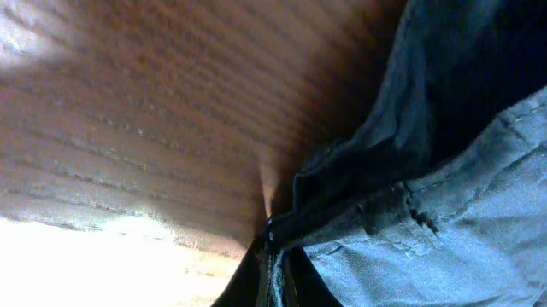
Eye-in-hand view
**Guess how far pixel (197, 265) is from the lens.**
About 0.09 meters

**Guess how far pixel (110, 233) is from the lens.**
About 0.07 meters

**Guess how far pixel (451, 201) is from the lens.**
About 0.10 meters

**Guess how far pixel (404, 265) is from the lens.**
About 0.11 meters

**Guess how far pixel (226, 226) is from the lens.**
About 0.08 meters

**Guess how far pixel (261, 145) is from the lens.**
About 0.07 meters

